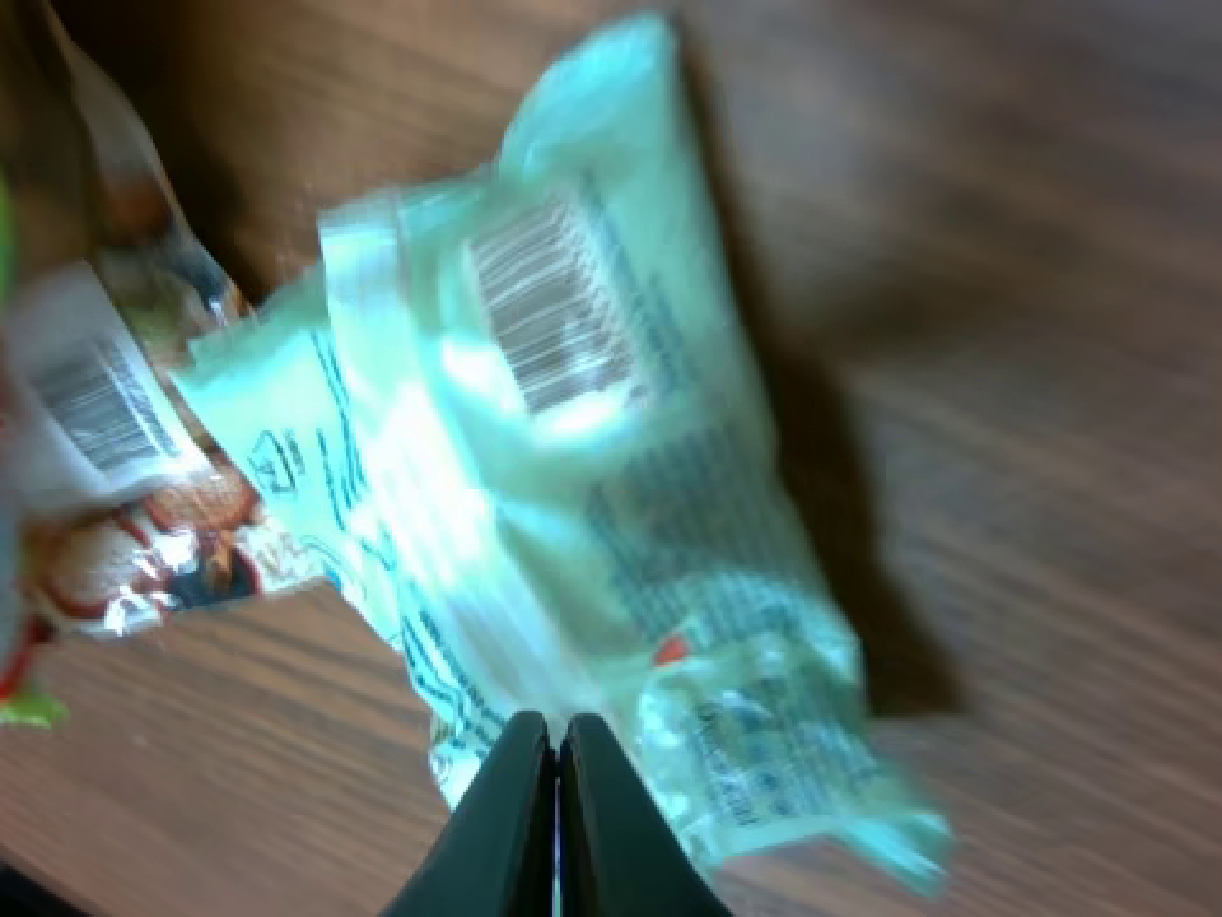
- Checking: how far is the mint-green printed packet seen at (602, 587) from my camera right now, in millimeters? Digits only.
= 103
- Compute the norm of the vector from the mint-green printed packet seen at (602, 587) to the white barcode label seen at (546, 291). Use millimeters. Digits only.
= 37
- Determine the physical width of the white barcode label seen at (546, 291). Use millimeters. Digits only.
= 15
